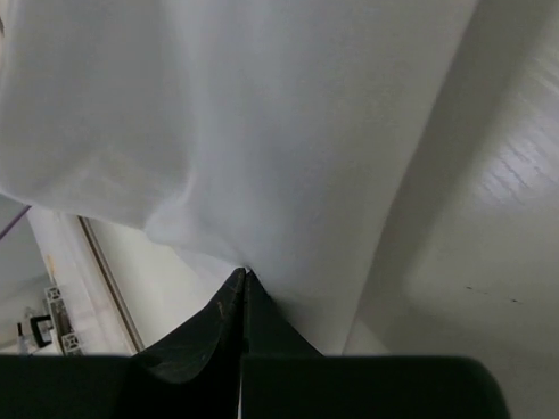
I'd like to know the distance between point x=322, y=236 and the fabric at x=231, y=88. Reply in plain English.
Answer:
Around 5.6cm, point to point.
How far are point x=378, y=187 and point x=279, y=154 from each other? Reply in plain English.
Answer:
Straight line: 3.3cm.
What's the camera depth reading for point x=279, y=154? Reply in plain English.
Answer:
Maybe 13.0cm.
depth from camera for the fabric at x=231, y=88
Reply in plain English.
Answer:
It's 14.2cm away.
